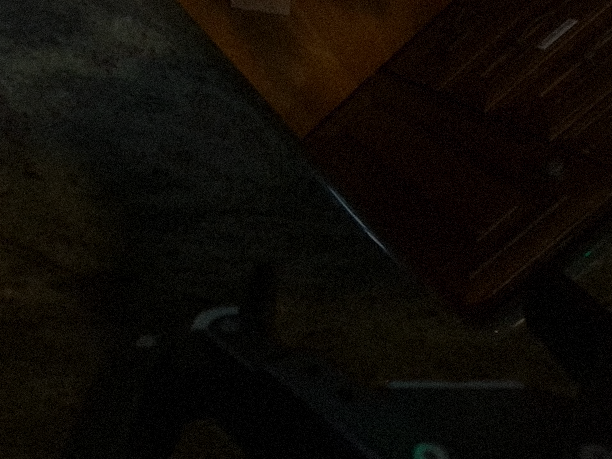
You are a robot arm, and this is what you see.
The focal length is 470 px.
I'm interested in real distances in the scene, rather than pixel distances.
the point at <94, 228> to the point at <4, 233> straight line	5.7 centimeters.
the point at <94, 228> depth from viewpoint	34.1 centimeters.
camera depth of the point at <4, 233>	32.5 centimeters.
